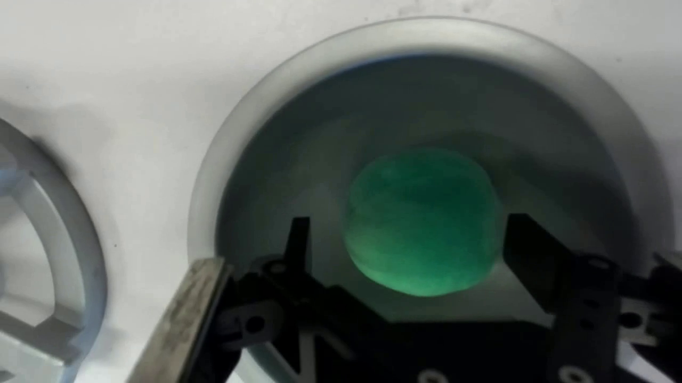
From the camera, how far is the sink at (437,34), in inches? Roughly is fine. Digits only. 5
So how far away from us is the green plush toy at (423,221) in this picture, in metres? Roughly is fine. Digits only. 0.13
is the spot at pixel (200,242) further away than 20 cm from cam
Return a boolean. false
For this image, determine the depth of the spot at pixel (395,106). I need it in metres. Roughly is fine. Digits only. 0.14
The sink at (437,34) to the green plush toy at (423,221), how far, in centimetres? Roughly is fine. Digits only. 6
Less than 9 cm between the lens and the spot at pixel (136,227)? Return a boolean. false
